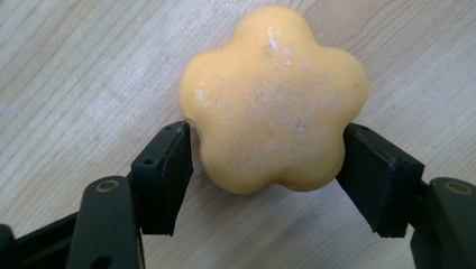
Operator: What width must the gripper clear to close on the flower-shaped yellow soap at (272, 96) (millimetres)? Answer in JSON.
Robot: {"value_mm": 59}
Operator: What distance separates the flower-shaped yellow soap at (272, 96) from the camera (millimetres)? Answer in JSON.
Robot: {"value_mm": 74}
